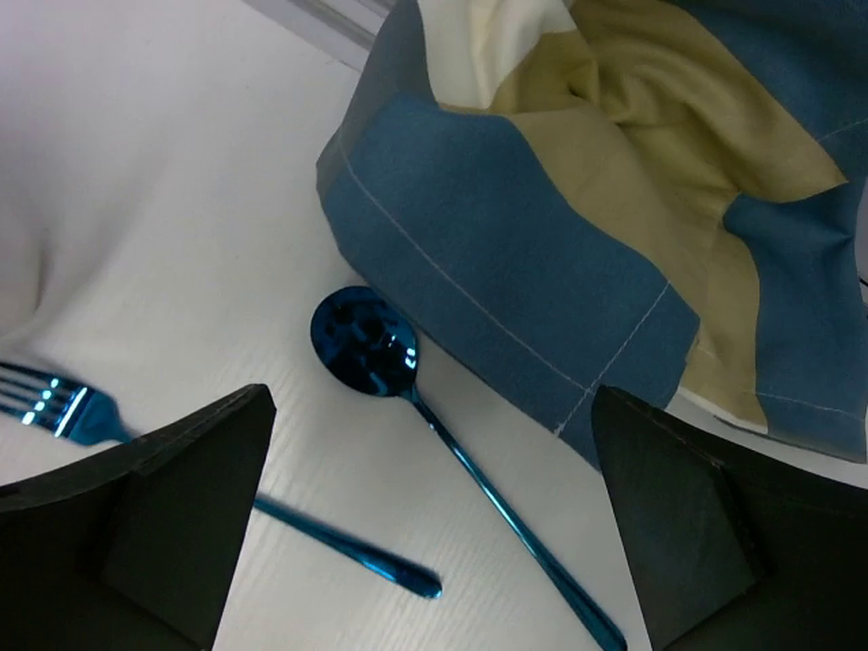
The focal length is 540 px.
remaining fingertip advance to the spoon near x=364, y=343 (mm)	66
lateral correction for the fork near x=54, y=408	left
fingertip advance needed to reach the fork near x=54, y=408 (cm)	3.5
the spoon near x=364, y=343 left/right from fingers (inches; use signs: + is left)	1.1
